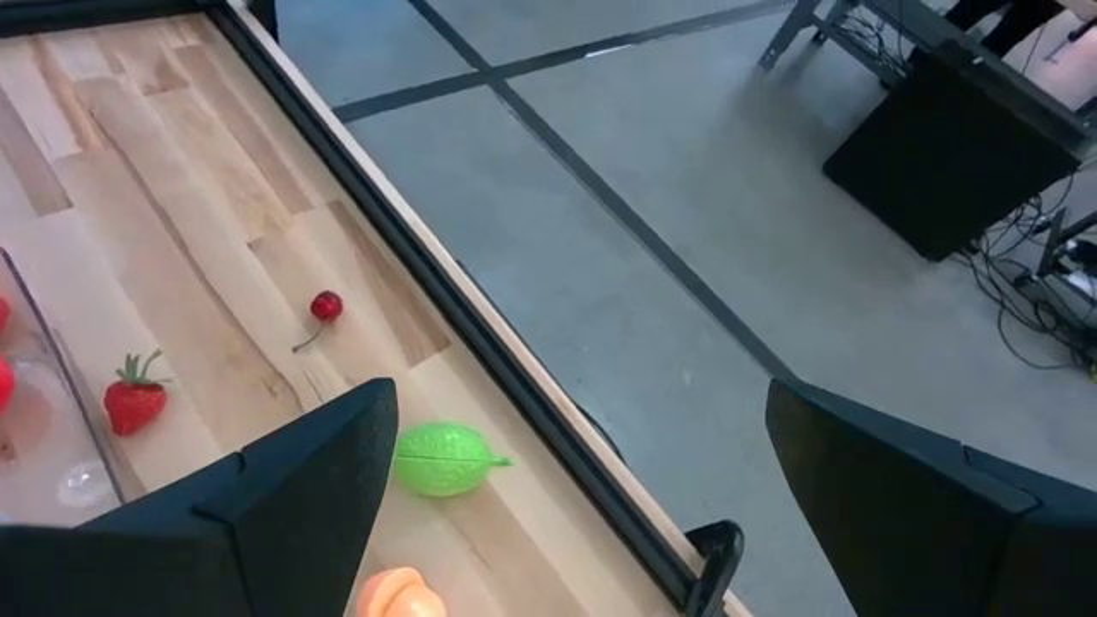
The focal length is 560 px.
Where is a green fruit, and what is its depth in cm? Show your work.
Position in the image: (448, 460)
Endpoints: (453, 422), (453, 494)
Apparent size = 494 − 422 = 72 px
True size ≈ 4.6 cm
Depth = focal length × true size / apparent size = 560 × 4.6 / 72 = 35.8 cm
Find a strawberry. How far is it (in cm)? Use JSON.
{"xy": [134, 400], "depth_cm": 34.0}
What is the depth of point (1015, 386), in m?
2.03
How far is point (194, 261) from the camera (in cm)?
42.6
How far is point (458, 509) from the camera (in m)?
0.39
